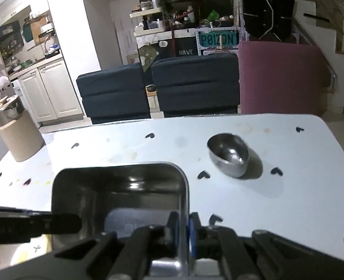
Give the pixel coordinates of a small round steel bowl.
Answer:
(229,155)

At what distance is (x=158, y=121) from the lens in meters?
0.672

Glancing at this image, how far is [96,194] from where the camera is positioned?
19.3cm

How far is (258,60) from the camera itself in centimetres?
161.1

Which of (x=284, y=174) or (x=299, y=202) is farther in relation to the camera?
(x=284, y=174)

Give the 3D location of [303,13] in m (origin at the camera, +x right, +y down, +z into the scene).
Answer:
(1.144, -1.201, 1.444)

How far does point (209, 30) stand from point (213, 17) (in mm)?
294

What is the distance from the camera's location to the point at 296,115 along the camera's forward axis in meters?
0.590

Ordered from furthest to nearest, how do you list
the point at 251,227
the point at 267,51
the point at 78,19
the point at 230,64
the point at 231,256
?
1. the point at 78,19
2. the point at 267,51
3. the point at 230,64
4. the point at 251,227
5. the point at 231,256

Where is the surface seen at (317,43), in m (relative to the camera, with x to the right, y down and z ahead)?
(1.344, -0.976, 1.575)

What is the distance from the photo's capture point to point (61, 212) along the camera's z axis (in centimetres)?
17.0

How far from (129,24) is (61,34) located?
79.8 centimetres

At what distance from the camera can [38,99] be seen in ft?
8.446

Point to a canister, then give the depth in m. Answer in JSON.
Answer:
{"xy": [19, 132], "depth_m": 0.595}

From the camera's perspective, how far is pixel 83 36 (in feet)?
6.523

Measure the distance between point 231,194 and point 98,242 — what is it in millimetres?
352

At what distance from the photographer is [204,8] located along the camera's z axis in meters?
1.966

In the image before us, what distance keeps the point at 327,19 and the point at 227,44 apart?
1051mm

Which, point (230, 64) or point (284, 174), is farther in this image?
point (230, 64)
